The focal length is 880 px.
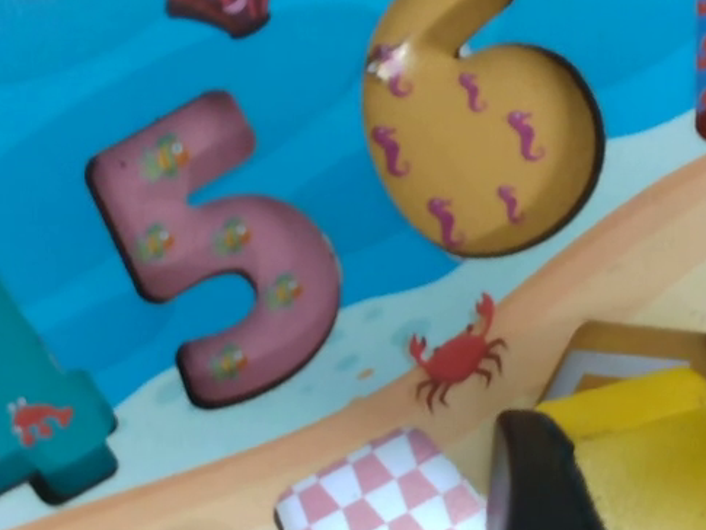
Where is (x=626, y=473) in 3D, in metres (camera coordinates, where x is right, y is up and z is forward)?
(0.034, -0.026, 0.110)

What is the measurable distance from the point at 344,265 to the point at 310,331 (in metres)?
0.010

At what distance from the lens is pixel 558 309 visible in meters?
0.123

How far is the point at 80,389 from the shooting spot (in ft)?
0.404

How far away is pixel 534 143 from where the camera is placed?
4.72 inches

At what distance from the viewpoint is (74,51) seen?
0.366ft

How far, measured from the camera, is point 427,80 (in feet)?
0.385

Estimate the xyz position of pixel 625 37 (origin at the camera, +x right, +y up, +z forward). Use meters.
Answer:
(0.036, 0.030, 0.117)

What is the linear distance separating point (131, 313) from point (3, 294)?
1.7 centimetres

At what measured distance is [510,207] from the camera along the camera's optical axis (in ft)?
0.397

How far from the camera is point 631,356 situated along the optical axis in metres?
0.126

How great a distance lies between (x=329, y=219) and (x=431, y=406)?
3.0cm

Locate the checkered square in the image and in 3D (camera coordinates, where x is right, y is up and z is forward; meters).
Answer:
[379, 517], at (0.004, -0.038, 0.132)

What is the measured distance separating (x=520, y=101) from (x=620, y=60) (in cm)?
1.4

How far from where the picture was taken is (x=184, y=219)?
0.118 meters
